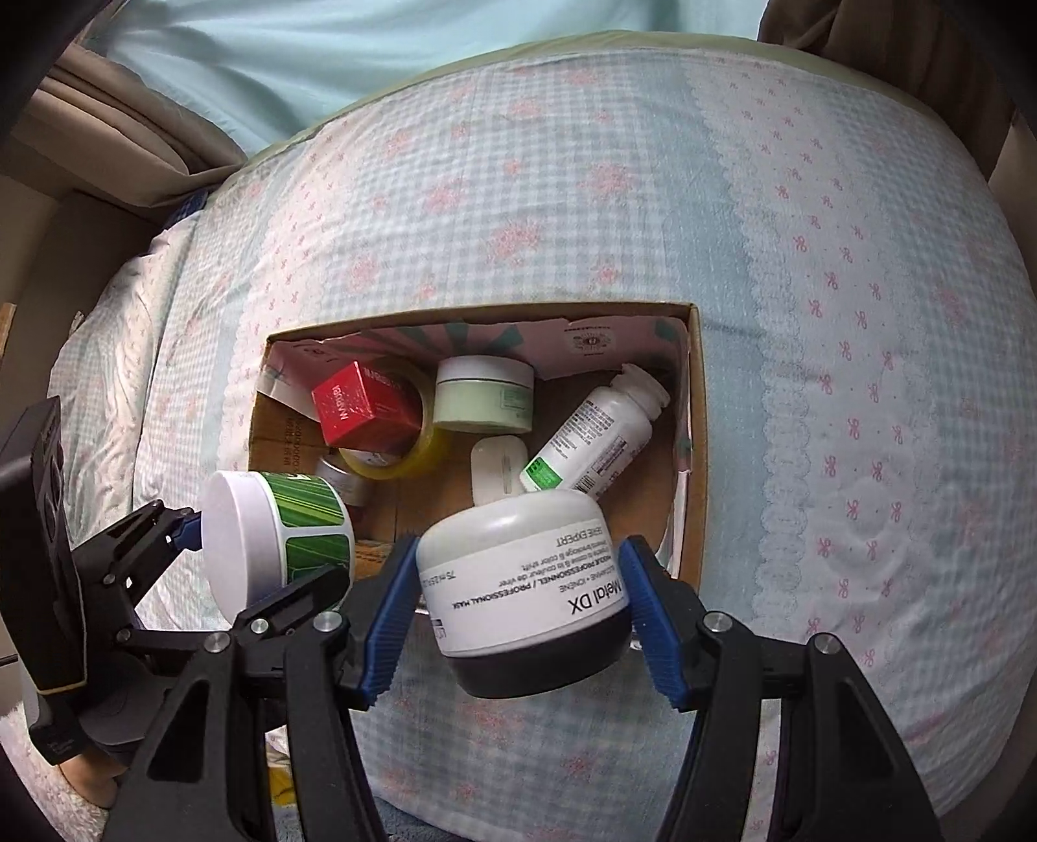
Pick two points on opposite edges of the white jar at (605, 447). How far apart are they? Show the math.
Actual span: about 4.6 cm
Edge pixels: (570, 416), (626, 465)
Span in pixels = sqrt((626 - 570)^2 + (465 - 416)^2) = 74 px
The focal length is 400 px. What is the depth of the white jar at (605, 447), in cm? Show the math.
Depth = focal length * actual span / span in pixels = 400 * 4.6 / 74 = 24.9 cm
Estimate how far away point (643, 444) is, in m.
0.24
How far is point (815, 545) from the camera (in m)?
0.23
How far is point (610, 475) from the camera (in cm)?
24.1
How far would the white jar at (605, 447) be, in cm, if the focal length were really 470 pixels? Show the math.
Depth = focal length * actual span / span in pixels = 470 * 4.6 / 74 = 29.2 cm
